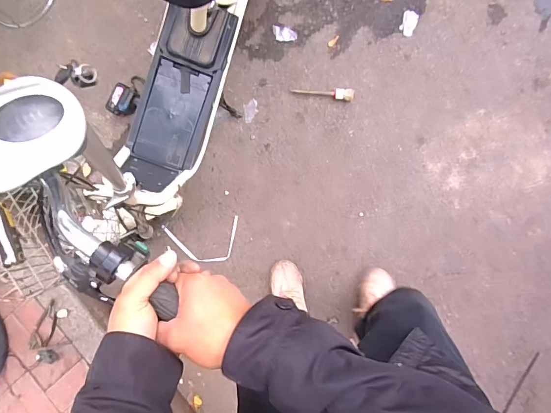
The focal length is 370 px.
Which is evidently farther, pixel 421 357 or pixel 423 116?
pixel 423 116

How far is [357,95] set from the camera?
1.269 m

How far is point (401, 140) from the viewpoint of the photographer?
1.267 metres

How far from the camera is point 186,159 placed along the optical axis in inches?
44.49

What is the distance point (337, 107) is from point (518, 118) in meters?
0.574

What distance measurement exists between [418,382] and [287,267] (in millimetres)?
1000

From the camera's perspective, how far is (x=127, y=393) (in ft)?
1.027

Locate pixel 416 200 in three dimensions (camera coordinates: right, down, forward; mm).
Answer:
(480, -21, 1274)

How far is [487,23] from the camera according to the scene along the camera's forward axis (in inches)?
47.30

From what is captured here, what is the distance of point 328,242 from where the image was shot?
1314 mm

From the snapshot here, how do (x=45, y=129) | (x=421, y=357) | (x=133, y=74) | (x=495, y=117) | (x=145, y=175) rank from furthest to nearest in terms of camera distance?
1. (x=133, y=74)
2. (x=495, y=117)
3. (x=145, y=175)
4. (x=421, y=357)
5. (x=45, y=129)

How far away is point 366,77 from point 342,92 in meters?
0.097

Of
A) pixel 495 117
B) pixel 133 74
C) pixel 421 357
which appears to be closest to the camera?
pixel 421 357

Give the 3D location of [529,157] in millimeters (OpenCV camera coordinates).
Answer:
(823, -158, 1228)

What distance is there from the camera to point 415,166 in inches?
49.94

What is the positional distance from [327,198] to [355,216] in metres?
0.112

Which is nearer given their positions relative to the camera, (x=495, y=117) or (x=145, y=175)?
(x=145, y=175)

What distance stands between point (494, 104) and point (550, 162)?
0.858ft

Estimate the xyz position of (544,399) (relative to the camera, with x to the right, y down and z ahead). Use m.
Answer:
(0.888, 0.639, 1.251)

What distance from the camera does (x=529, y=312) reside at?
1264 mm

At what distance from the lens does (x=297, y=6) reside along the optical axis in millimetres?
1277

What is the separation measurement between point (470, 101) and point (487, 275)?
580 mm

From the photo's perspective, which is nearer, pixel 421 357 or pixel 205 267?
pixel 421 357
